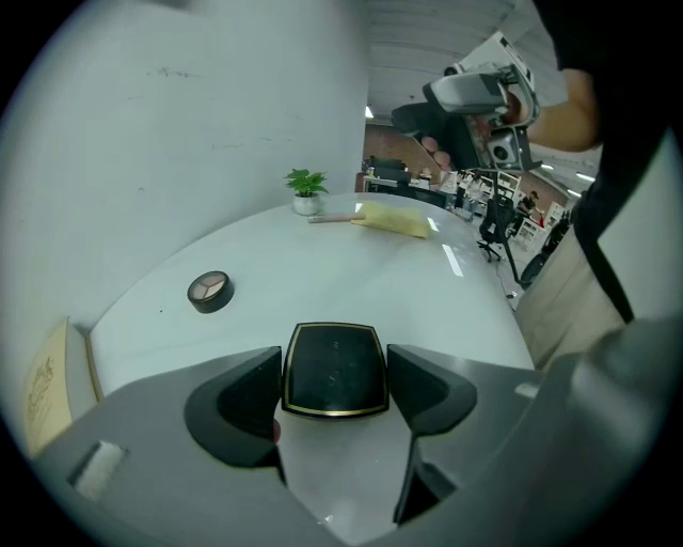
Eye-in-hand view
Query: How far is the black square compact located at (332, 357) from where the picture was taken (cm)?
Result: The depth is 9.9 centimeters.
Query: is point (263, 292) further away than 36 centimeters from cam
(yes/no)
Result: no
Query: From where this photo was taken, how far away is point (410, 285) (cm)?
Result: I'd estimate 19.1 centimeters.
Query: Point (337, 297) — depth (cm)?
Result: Looks like 17.1 centimeters.
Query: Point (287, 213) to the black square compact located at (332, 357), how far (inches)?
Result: Estimated: 13.7 inches.
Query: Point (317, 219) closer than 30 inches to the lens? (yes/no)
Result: yes
